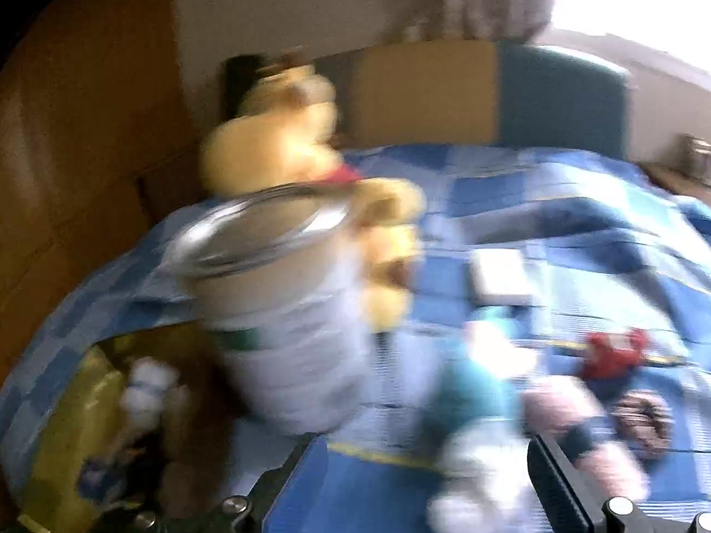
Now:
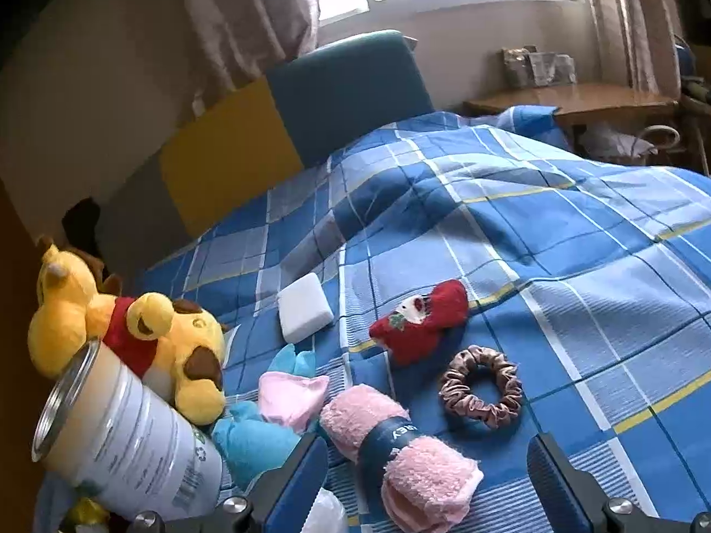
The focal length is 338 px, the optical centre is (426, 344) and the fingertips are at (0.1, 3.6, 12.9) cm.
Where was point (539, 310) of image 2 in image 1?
[695, 389]
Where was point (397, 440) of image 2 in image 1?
[597, 436]
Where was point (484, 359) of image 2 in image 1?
[653, 404]
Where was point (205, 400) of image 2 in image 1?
[393, 312]
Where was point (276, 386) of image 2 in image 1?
[492, 339]
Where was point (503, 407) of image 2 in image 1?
[661, 446]
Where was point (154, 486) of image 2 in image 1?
[321, 372]
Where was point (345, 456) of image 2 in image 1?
[536, 431]
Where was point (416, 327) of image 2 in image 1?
[617, 353]
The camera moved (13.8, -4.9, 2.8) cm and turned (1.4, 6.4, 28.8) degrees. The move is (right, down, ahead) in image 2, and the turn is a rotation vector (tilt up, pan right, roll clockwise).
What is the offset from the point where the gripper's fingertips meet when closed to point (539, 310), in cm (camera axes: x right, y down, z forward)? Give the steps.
In image 1: (695, 389)
Lens distortion: too large to triangulate
Depth: about 27.1 cm
Right of the camera: about 9.4 cm
Down from the camera: about -2.8 cm
Offset = (right, down, depth) - fingertips = (9.4, -2.8, 27.1) - (0.1, 3.6, 12.9) = (9.3, -6.4, 14.2) cm
Would closing now pinch that exact spot? no
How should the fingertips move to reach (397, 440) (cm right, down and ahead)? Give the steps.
In image 1: (597, 436)
Lens distortion: too large to triangulate
Depth: about 20.0 cm
Right of the camera = (x - centre x) * depth / focal length = (397 - 426) * 20.0 / 338 = -1.7 cm
Down from the camera = (y - centre y) * depth / focal length = (440 - 344) * 20.0 / 338 = 5.7 cm
Offset = (right, down, depth) - fingertips = (-1.7, 5.7, 20.0) - (0.1, 3.6, 12.9) = (-1.8, 2.1, 7.1) cm
Would closing now pinch that exact spot? no
